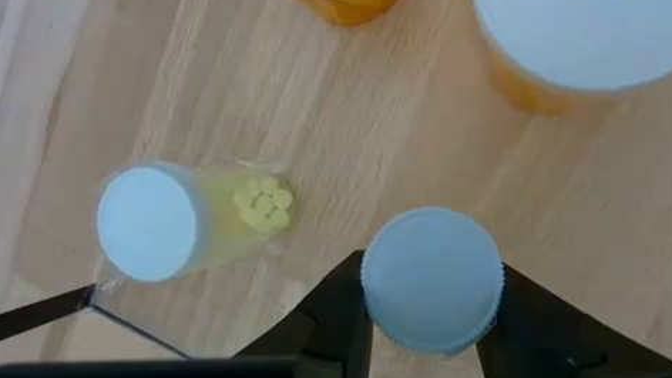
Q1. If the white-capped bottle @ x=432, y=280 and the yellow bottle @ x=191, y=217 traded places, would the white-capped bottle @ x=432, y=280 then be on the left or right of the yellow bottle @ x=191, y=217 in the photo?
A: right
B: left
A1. B

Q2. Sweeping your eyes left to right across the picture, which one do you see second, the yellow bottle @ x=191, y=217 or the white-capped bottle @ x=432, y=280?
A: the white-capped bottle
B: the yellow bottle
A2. A

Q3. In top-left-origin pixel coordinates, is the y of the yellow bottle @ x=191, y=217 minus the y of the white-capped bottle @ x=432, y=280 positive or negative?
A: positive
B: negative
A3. B

